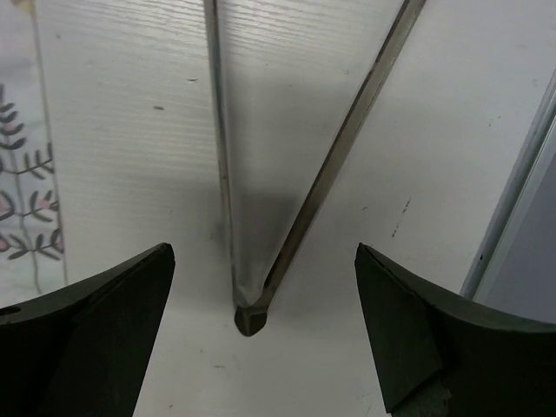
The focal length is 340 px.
### Range to the point at (201, 82)?
Options: 1236 mm | 325 mm | 633 mm | 166 mm
166 mm

### What's the as-the-crow-flies distance from the point at (436, 102) to the point at (253, 203)?
Options: 111 mm | 176 mm | 69 mm | 280 mm
111 mm

### Estimate, in the real 3D scene, the distance from the point at (201, 82) to the point at (238, 49).
Options: 24 mm | 12 mm
24 mm

### Let me know the depth of the point at (238, 49).
Options: 161 mm | 1442 mm | 334 mm | 694 mm
161 mm

### Is distance camera to the point at (436, 102) smaller than 400 mm?
Options: Yes | No
Yes

### How far does the camera sit from the point at (210, 191)?
Options: 189 mm | 373 mm | 48 mm | 96 mm
189 mm

### Is the point at (525, 274) or the point at (296, 158) the nearer one?
Options: the point at (296, 158) | the point at (525, 274)
the point at (296, 158)

